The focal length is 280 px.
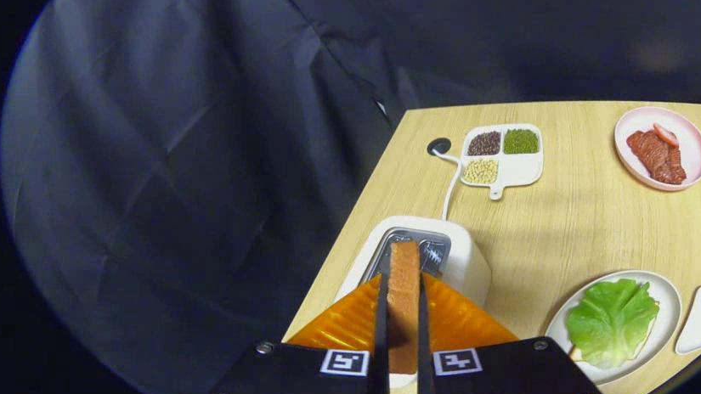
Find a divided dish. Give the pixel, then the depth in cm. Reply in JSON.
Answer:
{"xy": [528, 170], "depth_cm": 40.1}

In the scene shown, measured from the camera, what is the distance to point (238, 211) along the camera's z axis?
811 mm

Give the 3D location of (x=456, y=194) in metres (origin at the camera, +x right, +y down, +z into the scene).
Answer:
(0.191, -0.002, 0.481)

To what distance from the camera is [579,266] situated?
27.9cm

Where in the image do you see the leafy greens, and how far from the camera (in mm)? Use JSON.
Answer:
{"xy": [611, 320], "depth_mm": 188}

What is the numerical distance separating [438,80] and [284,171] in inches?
23.33

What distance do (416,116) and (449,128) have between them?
131 mm

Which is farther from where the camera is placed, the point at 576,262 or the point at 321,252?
the point at 321,252

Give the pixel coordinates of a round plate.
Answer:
(668, 311)

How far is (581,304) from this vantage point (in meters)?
0.234

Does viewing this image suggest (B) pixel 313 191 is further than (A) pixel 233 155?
Yes

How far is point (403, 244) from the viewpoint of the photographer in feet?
0.568

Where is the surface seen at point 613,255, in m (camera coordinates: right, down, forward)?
(0.352, 0.112, 0.249)

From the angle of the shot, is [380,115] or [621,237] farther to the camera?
[380,115]

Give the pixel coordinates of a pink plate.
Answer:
(693, 146)

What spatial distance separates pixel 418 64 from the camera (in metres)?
0.710

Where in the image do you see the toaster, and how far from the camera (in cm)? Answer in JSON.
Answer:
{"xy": [466, 265], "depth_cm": 23.6}

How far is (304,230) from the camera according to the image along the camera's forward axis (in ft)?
3.208

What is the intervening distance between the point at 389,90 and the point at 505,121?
1.479 ft

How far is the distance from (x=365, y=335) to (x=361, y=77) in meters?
0.899

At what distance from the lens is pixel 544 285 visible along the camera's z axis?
29.9cm

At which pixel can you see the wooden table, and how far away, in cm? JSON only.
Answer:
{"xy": [600, 222], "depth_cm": 28.7}

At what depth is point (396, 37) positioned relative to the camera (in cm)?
65.6
